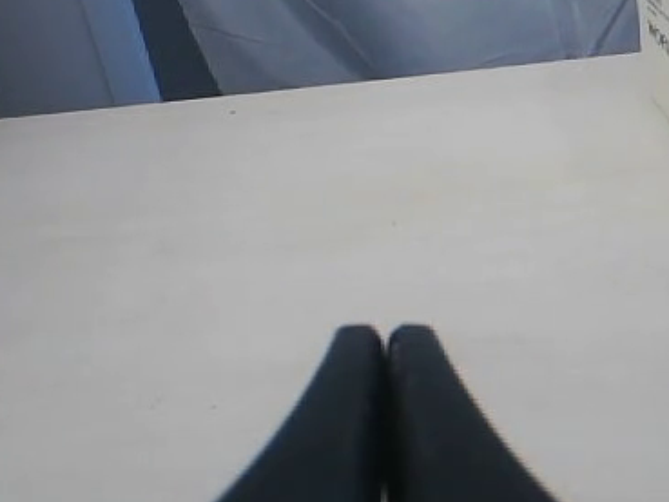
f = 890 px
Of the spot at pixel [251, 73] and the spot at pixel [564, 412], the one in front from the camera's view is the spot at pixel [564, 412].
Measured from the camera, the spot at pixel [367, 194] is 54.6 centimetres away.
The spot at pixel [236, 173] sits 59.7 centimetres from the camera.
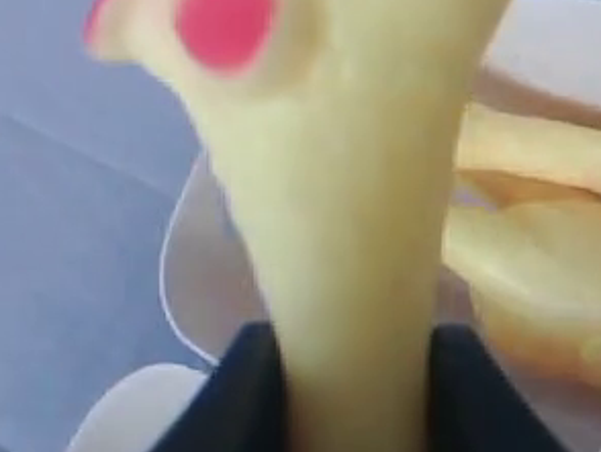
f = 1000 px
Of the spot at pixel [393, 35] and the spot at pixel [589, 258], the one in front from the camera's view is the spot at pixel [393, 35].
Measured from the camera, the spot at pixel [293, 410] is 10.2 centimetres away.
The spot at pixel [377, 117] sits 9.4 centimetres from the camera.
